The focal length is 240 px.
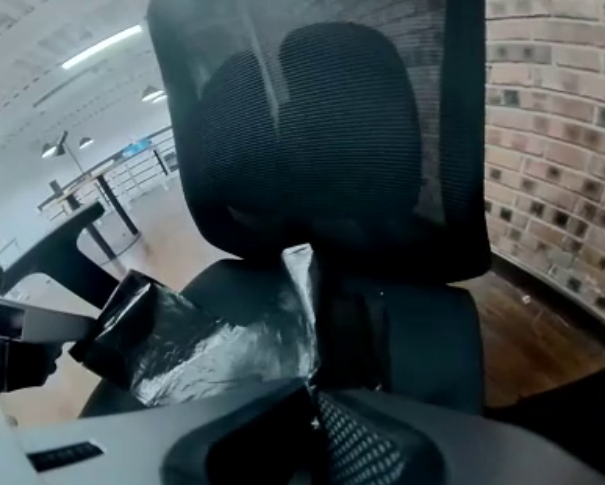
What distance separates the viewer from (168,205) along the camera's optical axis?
278.0cm

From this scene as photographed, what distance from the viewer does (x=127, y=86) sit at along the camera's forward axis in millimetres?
3382

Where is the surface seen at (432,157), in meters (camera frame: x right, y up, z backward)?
(0.126, 0.085, -0.207)

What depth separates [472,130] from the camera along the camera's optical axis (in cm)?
17.4

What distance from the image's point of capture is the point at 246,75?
0.874 ft

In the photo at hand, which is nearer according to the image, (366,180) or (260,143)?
(366,180)

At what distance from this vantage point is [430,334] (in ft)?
0.78

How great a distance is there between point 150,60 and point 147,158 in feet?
6.33

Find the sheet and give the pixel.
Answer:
(218, 335)

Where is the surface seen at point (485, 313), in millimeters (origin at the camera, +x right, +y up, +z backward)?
(627, -237, -661)

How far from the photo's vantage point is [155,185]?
4.01m

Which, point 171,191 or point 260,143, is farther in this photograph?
point 171,191

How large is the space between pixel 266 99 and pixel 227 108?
0.07 meters

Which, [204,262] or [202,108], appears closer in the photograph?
[202,108]

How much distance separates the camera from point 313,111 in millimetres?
250

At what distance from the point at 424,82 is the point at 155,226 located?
8.993 feet

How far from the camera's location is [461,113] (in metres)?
0.17

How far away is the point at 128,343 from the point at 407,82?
1.235 ft
